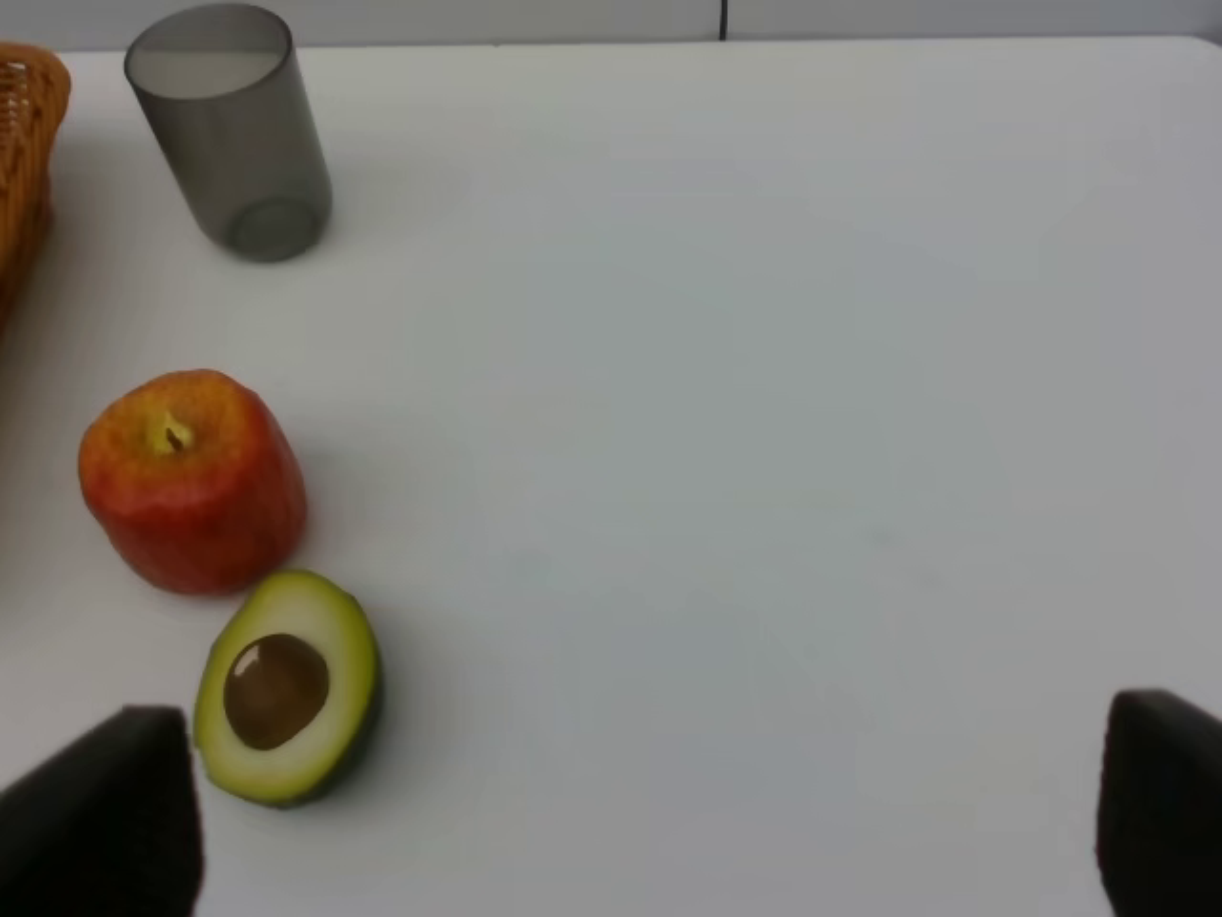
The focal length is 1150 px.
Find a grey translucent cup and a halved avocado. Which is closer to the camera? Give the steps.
Grey translucent cup: at (235, 151), depth ≈ 50.4 cm
Halved avocado: at (287, 690), depth ≈ 36.7 cm
Depths: 36.7 < 50.4
Answer: halved avocado
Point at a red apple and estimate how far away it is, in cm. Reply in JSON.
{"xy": [191, 480], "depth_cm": 39.4}
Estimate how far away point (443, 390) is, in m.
0.509
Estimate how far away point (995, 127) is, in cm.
61.8
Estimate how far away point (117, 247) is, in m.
0.572
